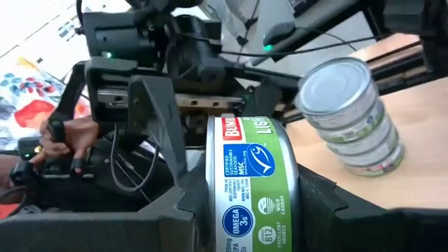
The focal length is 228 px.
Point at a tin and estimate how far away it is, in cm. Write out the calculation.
Location: (250, 189)
Opposite edges: (213, 184), (295, 184)
Span in pixels = 295 - 213 = 82 px
True span ≈ 3.0 cm
Distance = focal length · true span / span in pixels = 228 · 3.0 / 82 = 8.3 cm
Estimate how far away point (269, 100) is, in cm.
19.8
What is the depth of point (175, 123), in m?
0.152
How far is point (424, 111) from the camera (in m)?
0.318
